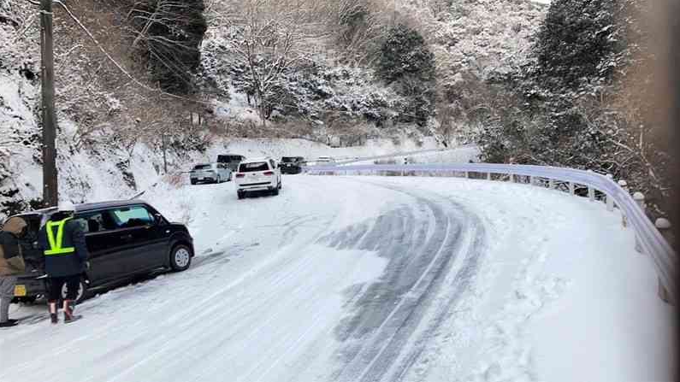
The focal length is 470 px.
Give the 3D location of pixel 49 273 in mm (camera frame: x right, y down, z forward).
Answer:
(-4190, 1184, 6709)

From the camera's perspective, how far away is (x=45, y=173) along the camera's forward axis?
36.5 feet

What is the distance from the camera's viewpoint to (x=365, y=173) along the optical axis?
126 ft

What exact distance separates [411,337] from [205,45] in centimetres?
5005

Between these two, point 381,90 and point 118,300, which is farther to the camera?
point 381,90

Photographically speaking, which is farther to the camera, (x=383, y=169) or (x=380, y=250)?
(x=383, y=169)

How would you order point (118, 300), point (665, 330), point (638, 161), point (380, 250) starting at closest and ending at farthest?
point (665, 330), point (118, 300), point (380, 250), point (638, 161)

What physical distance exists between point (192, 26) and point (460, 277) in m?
34.7

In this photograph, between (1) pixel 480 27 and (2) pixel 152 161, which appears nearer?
(2) pixel 152 161

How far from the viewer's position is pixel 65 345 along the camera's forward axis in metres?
5.70

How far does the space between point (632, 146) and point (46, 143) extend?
20.0 m

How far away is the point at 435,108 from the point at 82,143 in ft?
158

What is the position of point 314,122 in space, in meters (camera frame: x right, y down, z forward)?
(-3.00, -8.01, 54.52)

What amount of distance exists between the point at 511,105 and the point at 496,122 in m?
1.91

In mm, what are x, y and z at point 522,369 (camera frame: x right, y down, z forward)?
(1642, 1611, 4198)

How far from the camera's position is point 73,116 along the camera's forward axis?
65.0ft

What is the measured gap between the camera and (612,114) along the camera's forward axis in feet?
69.2

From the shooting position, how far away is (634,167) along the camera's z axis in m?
19.4

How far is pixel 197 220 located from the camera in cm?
1592

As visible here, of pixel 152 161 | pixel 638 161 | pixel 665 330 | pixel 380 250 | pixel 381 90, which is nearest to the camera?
pixel 665 330

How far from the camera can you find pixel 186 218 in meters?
16.1

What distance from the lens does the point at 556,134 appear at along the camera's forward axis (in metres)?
28.5

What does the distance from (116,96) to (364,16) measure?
4617cm
